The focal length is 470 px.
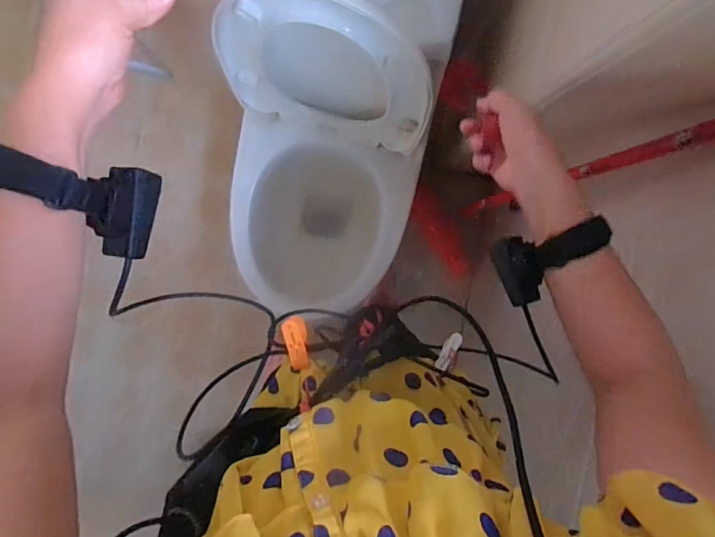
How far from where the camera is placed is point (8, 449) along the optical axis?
297 millimetres

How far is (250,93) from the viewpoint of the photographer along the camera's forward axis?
0.84 m

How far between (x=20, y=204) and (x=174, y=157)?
1173 millimetres

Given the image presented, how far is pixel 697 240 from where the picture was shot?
50.9 centimetres

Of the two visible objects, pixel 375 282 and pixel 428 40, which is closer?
pixel 428 40

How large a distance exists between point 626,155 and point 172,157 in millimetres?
1228

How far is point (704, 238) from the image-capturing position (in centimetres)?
49.9

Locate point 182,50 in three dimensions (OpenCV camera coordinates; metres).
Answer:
(-0.463, -0.585, 1.299)

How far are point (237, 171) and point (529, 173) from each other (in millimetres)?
701

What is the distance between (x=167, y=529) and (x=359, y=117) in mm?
709

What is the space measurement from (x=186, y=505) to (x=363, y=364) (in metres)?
0.20

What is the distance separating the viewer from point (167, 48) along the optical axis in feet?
4.24

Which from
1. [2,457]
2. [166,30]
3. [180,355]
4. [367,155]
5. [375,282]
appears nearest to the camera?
[2,457]

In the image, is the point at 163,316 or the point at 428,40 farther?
the point at 163,316

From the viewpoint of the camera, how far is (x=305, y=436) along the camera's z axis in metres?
0.37

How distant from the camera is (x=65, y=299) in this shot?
342 millimetres

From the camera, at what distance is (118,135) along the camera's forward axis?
4.317 ft

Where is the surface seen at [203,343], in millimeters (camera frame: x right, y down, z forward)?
(-444, 218, 1416)

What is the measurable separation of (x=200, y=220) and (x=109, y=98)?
98.8cm

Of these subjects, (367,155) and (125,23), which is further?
(367,155)

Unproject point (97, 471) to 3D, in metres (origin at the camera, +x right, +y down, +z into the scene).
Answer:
(-0.728, 0.571, 1.405)

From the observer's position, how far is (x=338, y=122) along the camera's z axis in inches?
36.52

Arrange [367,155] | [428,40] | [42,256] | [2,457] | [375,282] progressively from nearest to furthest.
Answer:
[2,457], [42,256], [428,40], [367,155], [375,282]
